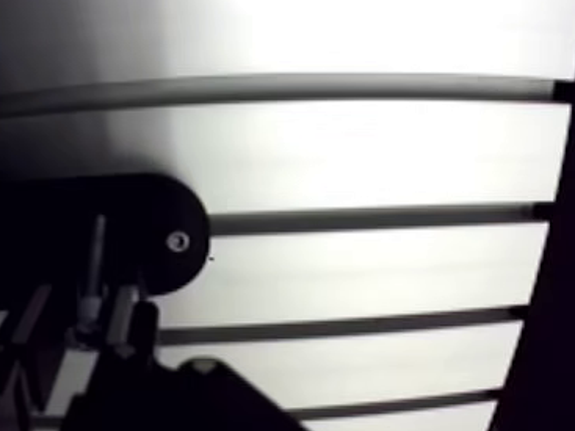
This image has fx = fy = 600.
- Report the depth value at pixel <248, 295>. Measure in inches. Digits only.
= 9.0
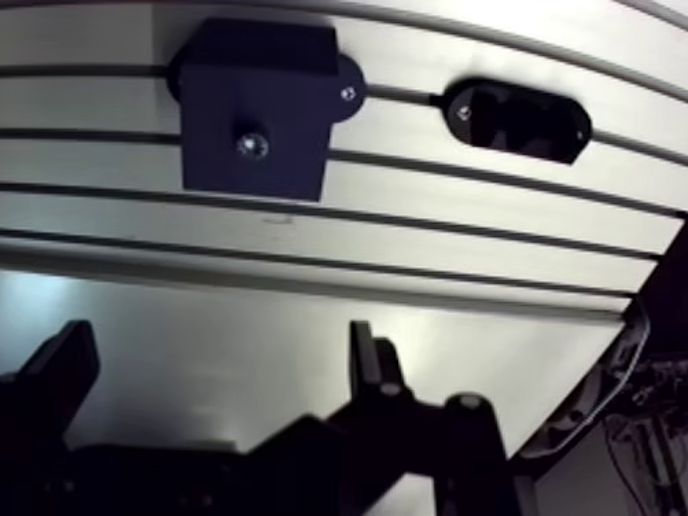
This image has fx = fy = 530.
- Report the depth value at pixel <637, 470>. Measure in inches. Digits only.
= 81.7
